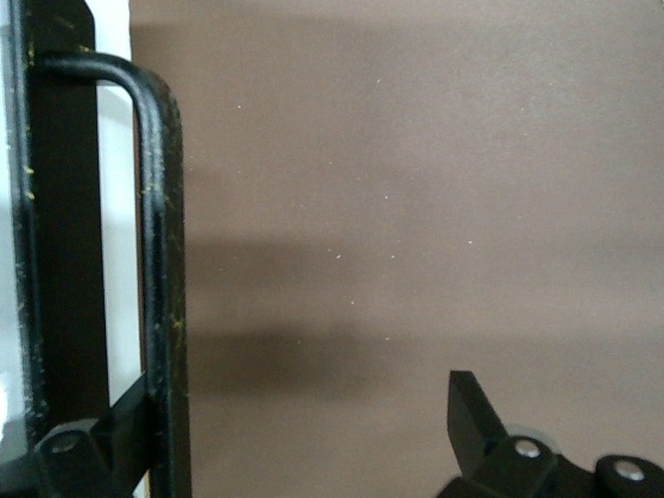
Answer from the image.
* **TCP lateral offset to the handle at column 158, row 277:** 0.037 m to the left
